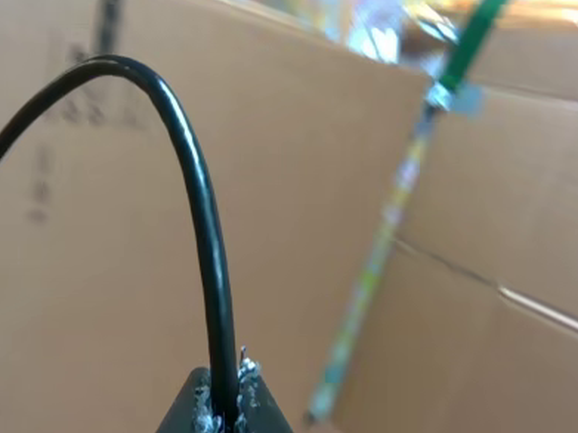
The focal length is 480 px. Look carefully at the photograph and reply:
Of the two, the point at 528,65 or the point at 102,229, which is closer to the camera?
the point at 102,229

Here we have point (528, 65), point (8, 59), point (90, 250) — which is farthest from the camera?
point (528, 65)

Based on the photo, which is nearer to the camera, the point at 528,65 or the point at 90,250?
the point at 90,250

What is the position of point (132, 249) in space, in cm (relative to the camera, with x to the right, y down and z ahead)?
(-18.2, 3.8, 53.8)

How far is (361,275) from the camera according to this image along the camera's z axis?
38.26 inches

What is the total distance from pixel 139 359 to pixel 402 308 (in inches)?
21.57

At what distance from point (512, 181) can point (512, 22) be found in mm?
258

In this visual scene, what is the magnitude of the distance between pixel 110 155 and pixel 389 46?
0.688m

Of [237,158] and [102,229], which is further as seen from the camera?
[237,158]

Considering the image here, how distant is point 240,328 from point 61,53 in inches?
19.04

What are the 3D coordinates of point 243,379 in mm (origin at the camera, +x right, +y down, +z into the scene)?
(-8, 29, 85)

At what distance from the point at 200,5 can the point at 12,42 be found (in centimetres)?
19.6

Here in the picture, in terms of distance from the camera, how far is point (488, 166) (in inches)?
33.88

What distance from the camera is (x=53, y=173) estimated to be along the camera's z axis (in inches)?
17.25

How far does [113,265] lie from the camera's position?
1.725 ft

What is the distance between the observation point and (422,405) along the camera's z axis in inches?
37.19

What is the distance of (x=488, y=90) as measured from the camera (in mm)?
857

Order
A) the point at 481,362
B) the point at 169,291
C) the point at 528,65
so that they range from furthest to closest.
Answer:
the point at 481,362 > the point at 528,65 > the point at 169,291

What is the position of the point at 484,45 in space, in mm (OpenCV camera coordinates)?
(327, -290, 859)

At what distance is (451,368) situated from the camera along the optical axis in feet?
2.980

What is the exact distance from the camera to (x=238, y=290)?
2.327ft

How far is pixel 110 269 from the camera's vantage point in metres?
0.525

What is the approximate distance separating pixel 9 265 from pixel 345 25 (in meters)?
0.872
